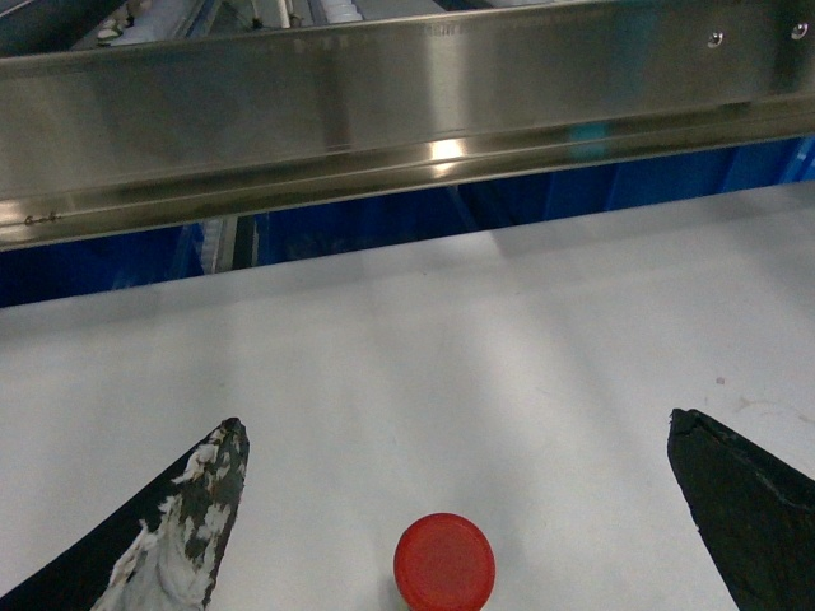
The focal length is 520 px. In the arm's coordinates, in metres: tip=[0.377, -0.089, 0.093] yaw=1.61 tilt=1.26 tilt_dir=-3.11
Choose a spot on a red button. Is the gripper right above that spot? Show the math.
Red button: pixel (442, 560)
Where the gripper would land: (445, 584)
Error right in the image ≈ -0.001 m
Error up in the image ≈ 0.008 m
Image right, in the arm's axes = (cos(yaw), sin(yaw)) = (cos(1.61), sin(1.61)) = (-0.039, 0.999)
Image up, in the arm's axes = (-sin(yaw), cos(yaw)) = (-0.999, -0.039)
Move = error right × image right + error up × image up = -0.001 × (-0.039, 0.999) + 0.008 × (-0.999, -0.039) = (-0.008, -0.001) m
Target = tip + move = (0.377, -0.089) + (-0.008, -0.001) = (0.369, -0.090) m
Distance to move = √((-0.008)² + (-0.001)²) = 0.008 m
Lined up (within 0.02 m)? 0.008 < 0.02, so yes
